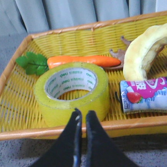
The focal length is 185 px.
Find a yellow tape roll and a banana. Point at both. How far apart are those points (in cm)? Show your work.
Yellow tape roll: at (71, 90), depth ≈ 33.6 cm
Banana: at (146, 47), depth ≈ 30.5 cm
Difference across the image ≈ 14.4 cm
Depth difference = 33.6 - 30.5 = 3.1 cm
Straight-line distance = √(difference across the image² + depth difference²) = √(14.4² + 3.1²) = 14.7 cm
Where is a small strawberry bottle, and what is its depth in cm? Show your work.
Position in the image: (150, 94)
Opposite edges: (152, 79), (153, 111)
Apparent size = √((153 - 152)² + (111 - 79)²) = 32 px
Real size ≈ 4.3 cm
Depth = focal length · real size / apparent size = 185 · 4.3 / 32 = 24.9 cm
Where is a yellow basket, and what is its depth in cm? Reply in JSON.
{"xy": [8, 78], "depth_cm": 30.5}
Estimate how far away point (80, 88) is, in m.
0.33
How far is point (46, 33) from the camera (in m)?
0.43
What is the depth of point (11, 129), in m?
0.25
